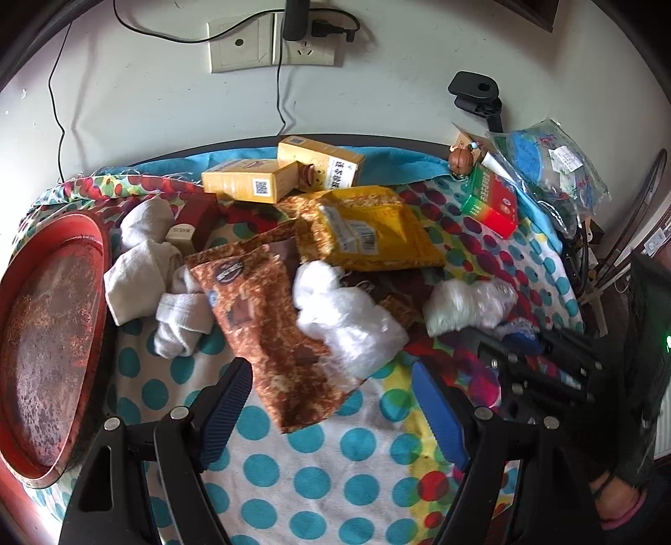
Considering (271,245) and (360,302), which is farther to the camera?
(271,245)

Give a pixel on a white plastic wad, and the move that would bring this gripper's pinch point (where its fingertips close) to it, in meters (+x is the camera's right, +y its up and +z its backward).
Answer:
(344, 310), offset (0.006, 0.025, 0.010)

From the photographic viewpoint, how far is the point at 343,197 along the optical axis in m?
0.206

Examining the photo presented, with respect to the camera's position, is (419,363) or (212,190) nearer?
(419,363)

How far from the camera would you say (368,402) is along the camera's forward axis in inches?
6.55

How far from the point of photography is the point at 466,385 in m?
0.175

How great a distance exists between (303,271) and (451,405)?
101mm

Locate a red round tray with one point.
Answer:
(46,327)

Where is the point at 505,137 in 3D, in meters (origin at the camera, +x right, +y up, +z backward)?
(0.299, 0.261, -0.309)

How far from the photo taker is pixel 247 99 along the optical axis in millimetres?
281

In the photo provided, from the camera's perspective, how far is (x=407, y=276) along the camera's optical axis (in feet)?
0.736

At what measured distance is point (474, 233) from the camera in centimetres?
26.7

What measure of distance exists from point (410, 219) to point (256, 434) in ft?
0.687

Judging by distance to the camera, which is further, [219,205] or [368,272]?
[219,205]

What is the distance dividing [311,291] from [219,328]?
90 millimetres

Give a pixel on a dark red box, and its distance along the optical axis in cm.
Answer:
(197,221), 20.0 cm

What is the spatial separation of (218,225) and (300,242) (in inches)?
4.76

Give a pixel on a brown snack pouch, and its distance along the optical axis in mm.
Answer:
(269, 331), 137 mm

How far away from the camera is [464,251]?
0.810 ft

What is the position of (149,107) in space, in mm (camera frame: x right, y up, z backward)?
(-269, 269, -234)

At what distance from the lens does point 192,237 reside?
0.631 feet

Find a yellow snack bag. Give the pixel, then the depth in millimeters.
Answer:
(369, 230), 186 millimeters
